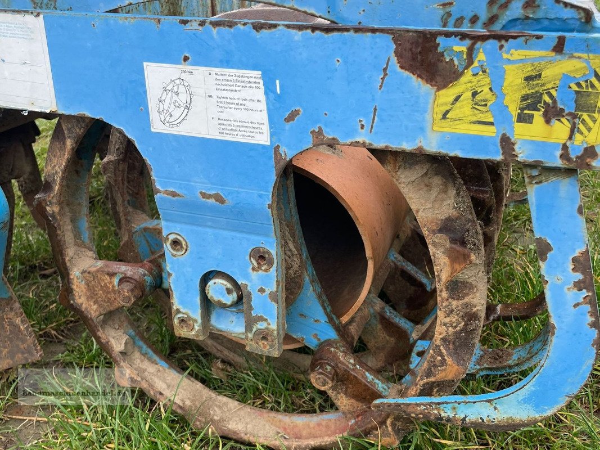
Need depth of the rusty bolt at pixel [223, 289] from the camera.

Approximately 111.7 cm.

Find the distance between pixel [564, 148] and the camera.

Approximately 89.2 cm.

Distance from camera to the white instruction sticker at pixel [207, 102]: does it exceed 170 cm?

No.

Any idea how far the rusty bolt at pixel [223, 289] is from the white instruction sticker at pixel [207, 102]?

Approximately 23.7 cm.

